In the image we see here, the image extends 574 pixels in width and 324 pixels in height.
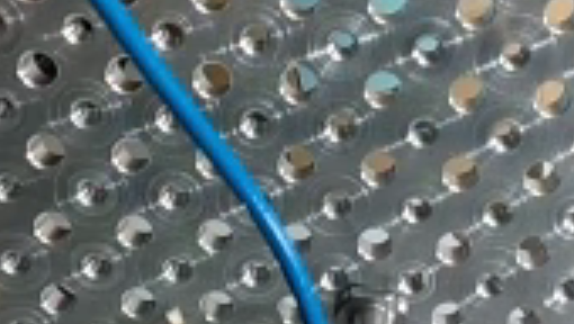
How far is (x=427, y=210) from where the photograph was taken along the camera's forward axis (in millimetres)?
254

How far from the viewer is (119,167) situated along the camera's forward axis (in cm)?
25.6

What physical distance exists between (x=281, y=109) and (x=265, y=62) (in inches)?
0.47

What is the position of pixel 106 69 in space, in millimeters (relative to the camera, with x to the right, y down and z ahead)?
(-42, -22, 248)

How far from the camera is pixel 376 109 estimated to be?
0.245 meters

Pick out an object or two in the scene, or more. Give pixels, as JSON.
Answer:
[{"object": "blue cable", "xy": [180, 96]}]

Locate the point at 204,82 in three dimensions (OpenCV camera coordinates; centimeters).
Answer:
(-1.9, -1.9, 24.7)

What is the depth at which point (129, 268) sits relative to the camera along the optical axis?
265 mm

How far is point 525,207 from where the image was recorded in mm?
250

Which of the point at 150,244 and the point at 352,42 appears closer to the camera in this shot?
the point at 352,42

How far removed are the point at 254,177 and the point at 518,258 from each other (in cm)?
7.0

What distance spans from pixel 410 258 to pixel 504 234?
0.025m

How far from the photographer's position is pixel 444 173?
249 millimetres

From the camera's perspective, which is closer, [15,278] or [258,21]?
[258,21]

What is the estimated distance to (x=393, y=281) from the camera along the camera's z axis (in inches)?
10.24

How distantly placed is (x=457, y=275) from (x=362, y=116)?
0.049 m

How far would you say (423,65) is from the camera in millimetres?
240

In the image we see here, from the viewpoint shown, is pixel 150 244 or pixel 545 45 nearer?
pixel 545 45
